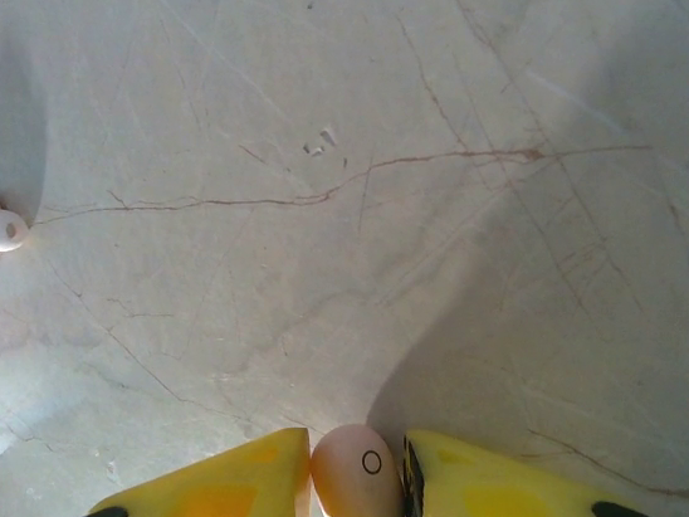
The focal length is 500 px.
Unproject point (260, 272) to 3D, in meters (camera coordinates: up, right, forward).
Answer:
(-0.003, -0.017, 0.103)

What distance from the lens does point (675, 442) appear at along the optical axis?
68mm

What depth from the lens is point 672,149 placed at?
61 millimetres

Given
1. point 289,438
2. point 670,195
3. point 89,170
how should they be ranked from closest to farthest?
point 670,195 < point 289,438 < point 89,170

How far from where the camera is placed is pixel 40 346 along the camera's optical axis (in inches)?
6.50

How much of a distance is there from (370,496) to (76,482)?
0.141 m

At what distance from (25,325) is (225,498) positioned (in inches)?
5.28

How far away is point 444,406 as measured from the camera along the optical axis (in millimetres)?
87

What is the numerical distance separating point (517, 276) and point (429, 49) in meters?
0.037

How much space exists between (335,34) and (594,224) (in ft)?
0.165

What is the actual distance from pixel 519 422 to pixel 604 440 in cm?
1.3

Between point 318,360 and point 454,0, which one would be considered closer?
point 454,0

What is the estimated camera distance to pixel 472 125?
0.073m

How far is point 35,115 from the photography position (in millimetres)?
134

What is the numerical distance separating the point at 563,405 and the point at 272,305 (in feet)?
0.190

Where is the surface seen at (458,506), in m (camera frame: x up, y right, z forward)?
(-0.032, 0.015, 0.064)

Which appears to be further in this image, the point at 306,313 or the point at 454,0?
the point at 306,313

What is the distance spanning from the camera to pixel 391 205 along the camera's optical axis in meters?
0.084

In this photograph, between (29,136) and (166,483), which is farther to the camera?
(29,136)

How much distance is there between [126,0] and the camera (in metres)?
0.106

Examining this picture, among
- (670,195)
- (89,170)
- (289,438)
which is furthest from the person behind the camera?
(89,170)

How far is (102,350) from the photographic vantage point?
14.4cm

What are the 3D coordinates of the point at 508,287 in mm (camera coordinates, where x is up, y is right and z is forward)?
(-4, 25, 76)
